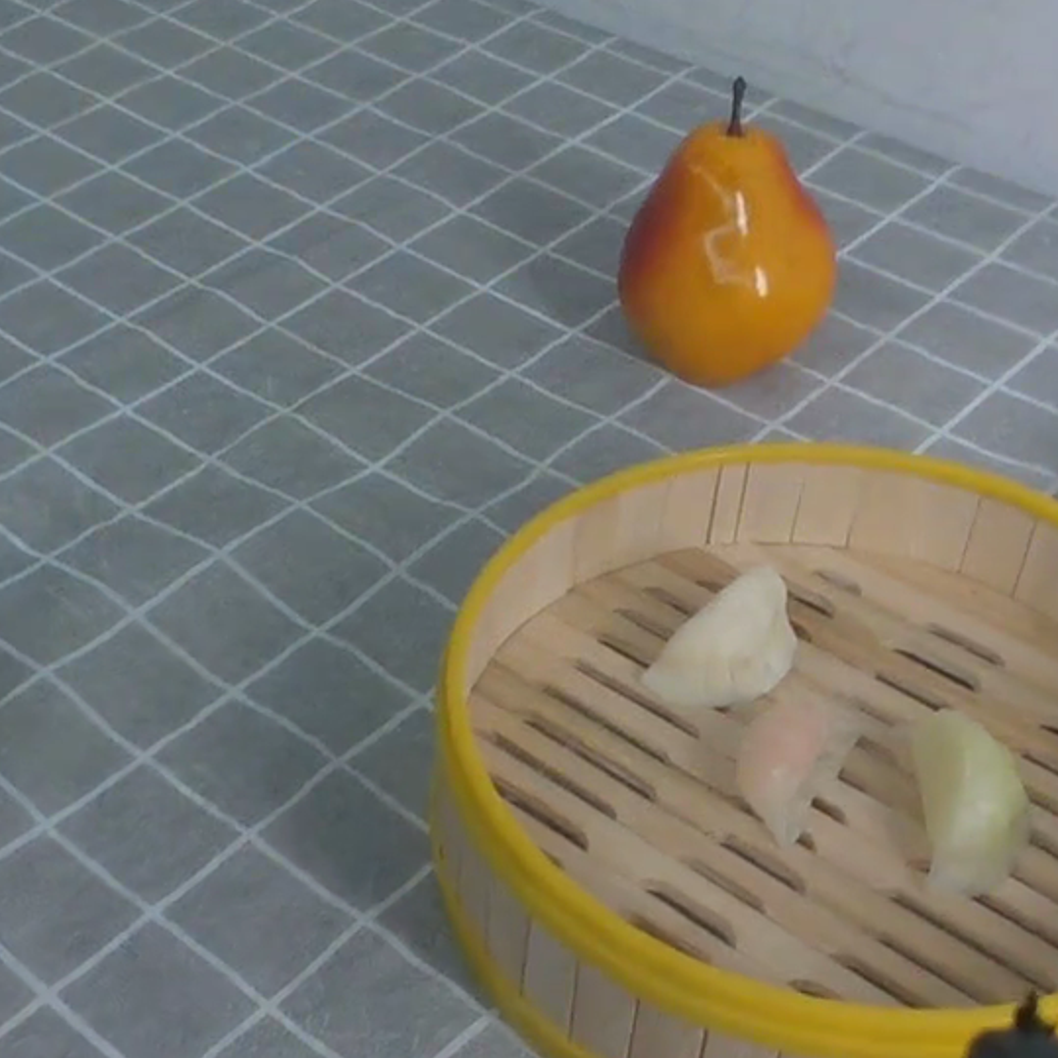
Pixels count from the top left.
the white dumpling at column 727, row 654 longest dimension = 1.9 inches
